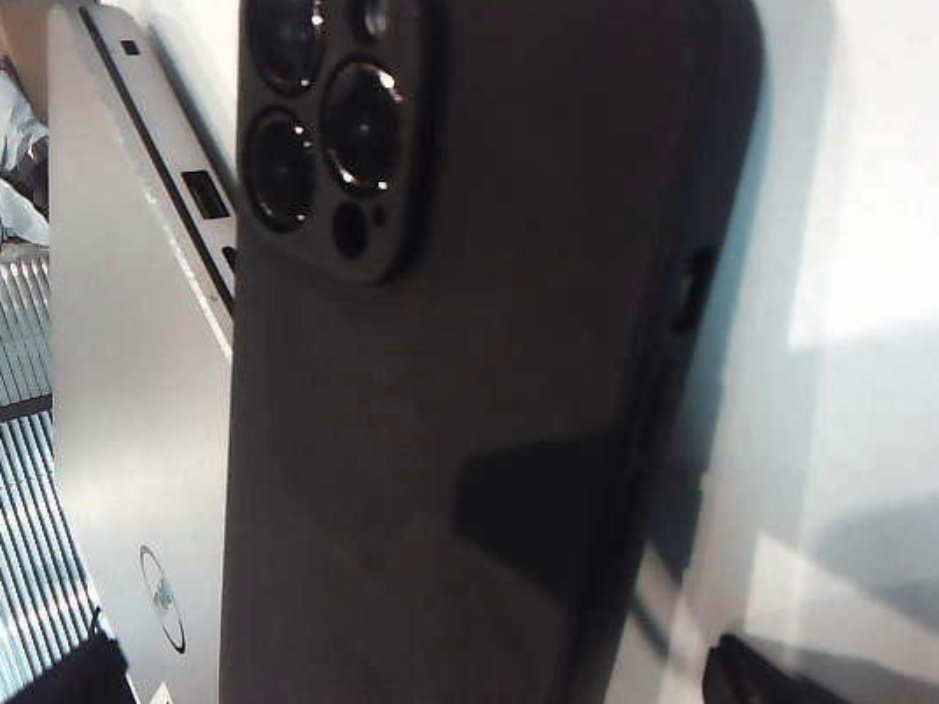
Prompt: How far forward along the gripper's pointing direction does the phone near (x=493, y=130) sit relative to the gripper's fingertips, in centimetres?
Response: 2.9 cm

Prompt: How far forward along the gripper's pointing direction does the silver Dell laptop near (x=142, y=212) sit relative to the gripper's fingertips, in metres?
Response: 0.106 m

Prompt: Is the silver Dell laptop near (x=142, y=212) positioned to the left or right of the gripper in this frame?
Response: left

